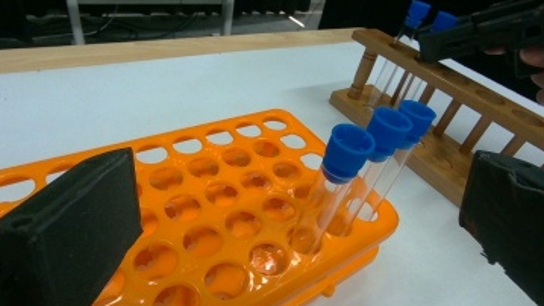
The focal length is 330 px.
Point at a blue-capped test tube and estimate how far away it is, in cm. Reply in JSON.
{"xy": [352, 143], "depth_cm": 12.4}
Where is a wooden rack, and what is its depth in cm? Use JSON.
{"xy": [438, 161], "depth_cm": 30.0}
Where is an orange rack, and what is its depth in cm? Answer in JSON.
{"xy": [211, 273], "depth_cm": 14.6}
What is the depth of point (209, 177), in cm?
18.6
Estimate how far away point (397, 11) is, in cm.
124.2
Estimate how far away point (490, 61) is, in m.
0.984
